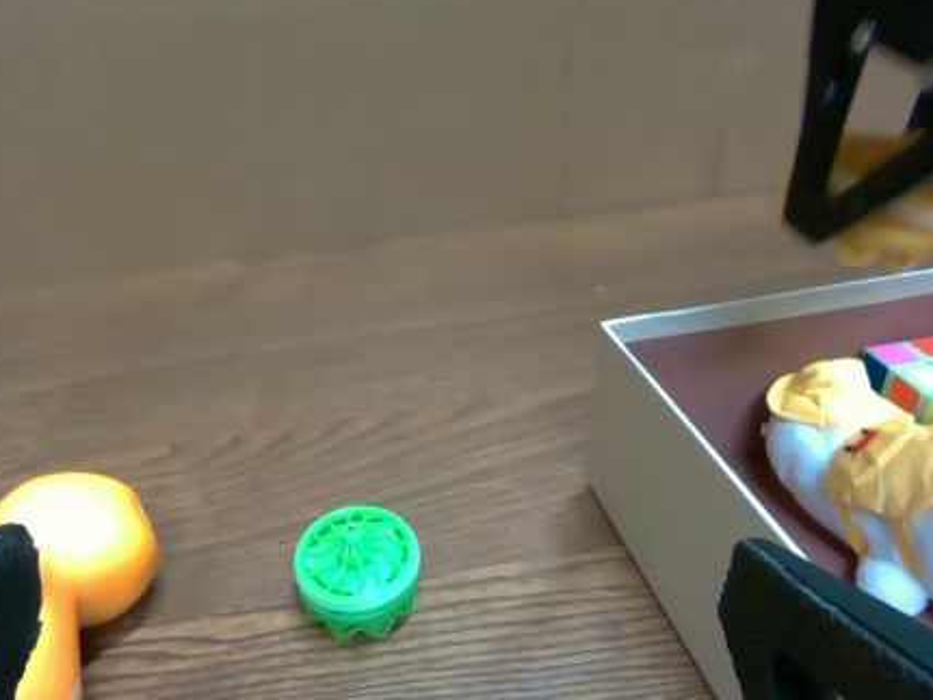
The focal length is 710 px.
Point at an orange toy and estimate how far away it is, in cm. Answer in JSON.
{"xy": [76, 508], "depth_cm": 27.5}
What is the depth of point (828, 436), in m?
0.288
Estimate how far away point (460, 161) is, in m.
0.596
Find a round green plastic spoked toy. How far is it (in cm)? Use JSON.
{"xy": [356, 549], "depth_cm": 28.7}
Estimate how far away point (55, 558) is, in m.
0.261
